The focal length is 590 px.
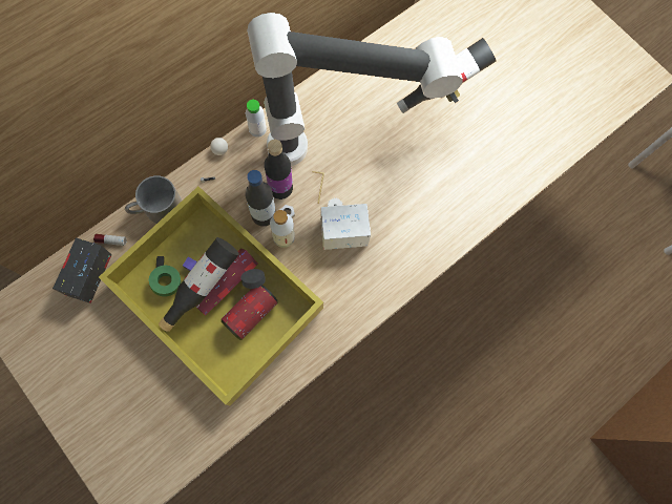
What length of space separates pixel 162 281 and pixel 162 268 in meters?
0.039

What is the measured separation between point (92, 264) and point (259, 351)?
1.372ft

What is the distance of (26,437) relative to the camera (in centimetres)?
207.0

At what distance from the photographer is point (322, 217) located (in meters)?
1.355

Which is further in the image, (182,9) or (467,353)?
(467,353)

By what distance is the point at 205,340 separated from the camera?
1348mm

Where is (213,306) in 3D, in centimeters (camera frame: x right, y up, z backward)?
(-27.6, -12.2, -133.7)

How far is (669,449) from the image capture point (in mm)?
1681

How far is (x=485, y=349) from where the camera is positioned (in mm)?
2211

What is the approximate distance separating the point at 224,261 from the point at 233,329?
0.153 m

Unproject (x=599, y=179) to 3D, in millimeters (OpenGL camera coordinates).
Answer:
(1075, 298, -2422)

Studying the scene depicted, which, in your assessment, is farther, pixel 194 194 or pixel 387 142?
pixel 387 142

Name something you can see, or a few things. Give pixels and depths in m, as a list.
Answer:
- box (82, 270): 1.311 m
- cap (253, 278): 1.323 m
- bottle (259, 198): 1.282 m

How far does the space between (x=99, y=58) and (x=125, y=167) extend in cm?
51.0

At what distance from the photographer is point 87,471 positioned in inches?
49.81

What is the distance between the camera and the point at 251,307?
130.7 cm

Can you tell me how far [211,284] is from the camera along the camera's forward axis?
126.8 centimetres

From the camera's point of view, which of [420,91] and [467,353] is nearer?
[420,91]
